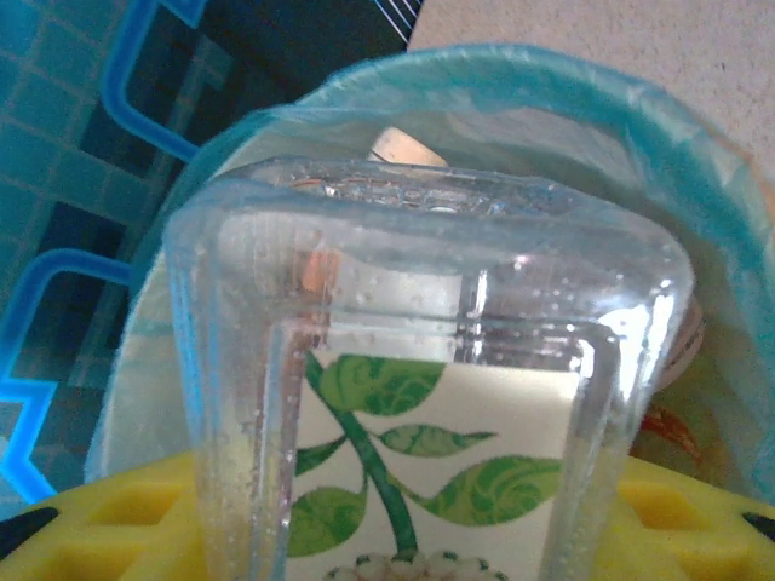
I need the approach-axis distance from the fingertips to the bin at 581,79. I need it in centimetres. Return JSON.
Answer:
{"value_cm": 8.5}
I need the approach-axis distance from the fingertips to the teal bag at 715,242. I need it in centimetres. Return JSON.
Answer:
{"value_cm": 4.5}
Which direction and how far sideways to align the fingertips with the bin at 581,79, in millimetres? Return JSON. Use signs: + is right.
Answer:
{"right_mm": 54}
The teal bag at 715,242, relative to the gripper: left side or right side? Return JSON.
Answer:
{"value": "right"}
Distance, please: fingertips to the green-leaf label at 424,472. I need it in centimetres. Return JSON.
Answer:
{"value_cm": 4.0}
